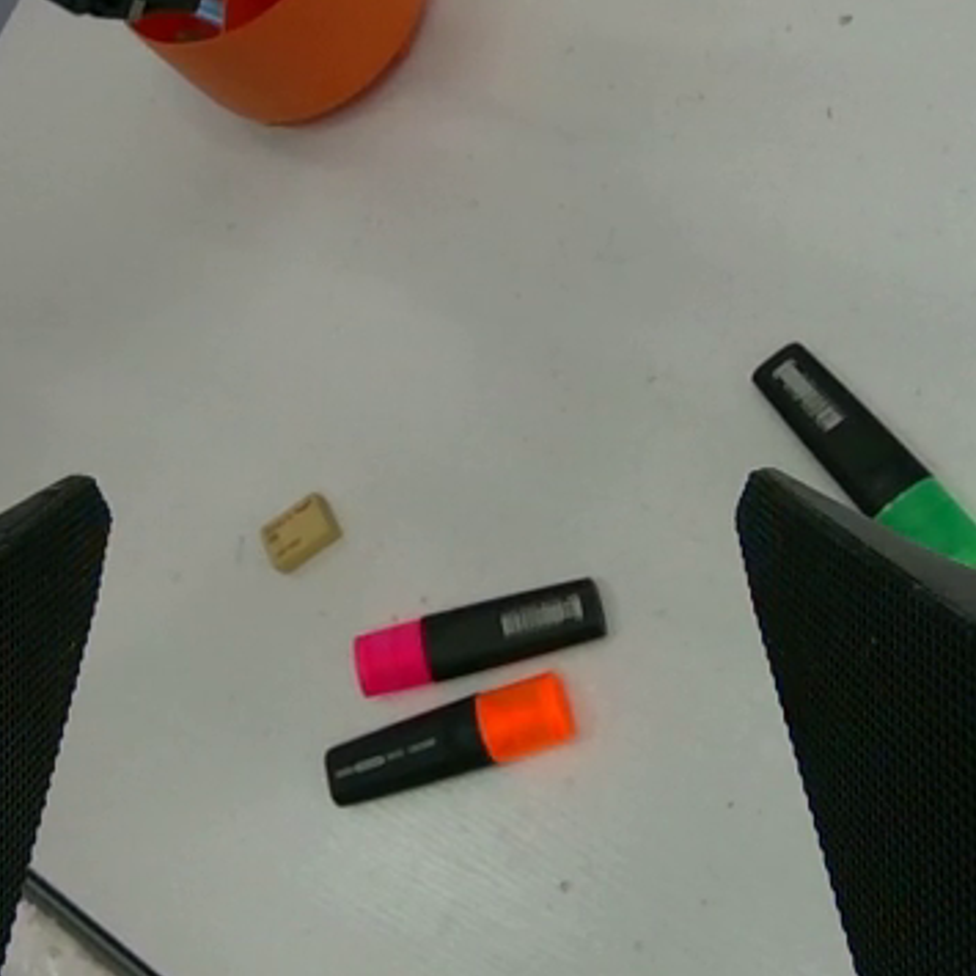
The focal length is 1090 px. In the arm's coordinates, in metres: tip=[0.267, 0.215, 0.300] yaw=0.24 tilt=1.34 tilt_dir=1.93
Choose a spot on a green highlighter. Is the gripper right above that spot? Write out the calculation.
Green highlighter: pixel (889, 485)
Spot straight below the gripper: (792, 698)
Gap right in the picture ≈ 0.045 m
Gap up in the picture ≈ 0.068 m
Picture right, in the arm's axes = (cos(yaw), sin(yaw)) = (cos(0.24), sin(0.24)) = (0.971, 0.238)
Picture up, in the arm's axes = (-sin(yaw), cos(yaw)) = (-0.238, 0.971)
Move = gap right × picture right + gap up × picture up = 0.045 × (0.971, 0.238) + 0.068 × (-0.238, 0.971) = (0.028, 0.077) m
Goal = tip + move = (0.267, 0.215) + (0.028, 0.077) = (0.295, 0.292) m
Distance to move = √(0.028² + 0.077²) = 0.082 m
Lined up (within 0.02 m)? 0.082 ≥ 0.02, so no
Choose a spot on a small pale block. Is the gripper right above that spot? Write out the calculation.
Small pale block: pixel (303, 531)
Spot straight below the gripper: (792, 698)
Gap right in the picture ≈ -0.201 m
Gap up in the picture ≈ 0.080 m
Picture right, in the arm's axes = (cos(yaw), sin(yaw)) = (cos(0.24), sin(0.24)) = (0.971, 0.238)
Picture up, in the arm's axes = (-sin(yaw), cos(yaw)) = (-0.238, 0.971)
Move = gap right × picture right + gap up × picture up = -0.201 × (0.971, 0.238) + 0.080 × (-0.238, 0.971) = (-0.214, 0.030) m
Goal = tip + move = (0.267, 0.215) + (-0.214, 0.030) = (0.053, 0.245) m
Distance to move = √((-0.214)² + 0.030²) = 0.216 m
Lined up (within 0.02 m)? 0.216 ≥ 0.02, so no
